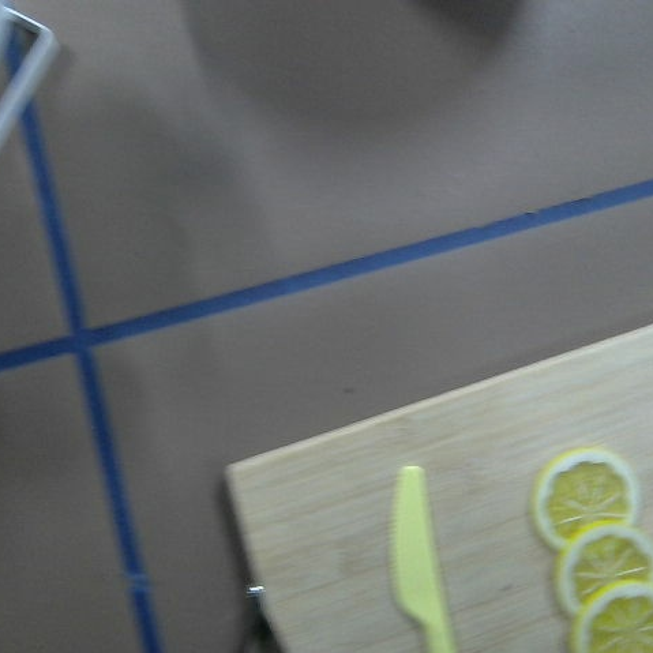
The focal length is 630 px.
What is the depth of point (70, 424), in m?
0.350
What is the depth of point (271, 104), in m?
0.372
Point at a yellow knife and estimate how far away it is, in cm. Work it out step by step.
Pixel: (419, 592)
Endpoints: (391, 567), (437, 558)
Size in the image = sqrt((437 - 391)^2 + (567 - 558)^2) = 47 px
Real size: about 2.5 cm
Depth = focal length * real size / size in the image = 630 * 2.5 / 47 = 33.5 cm
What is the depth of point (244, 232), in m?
0.366
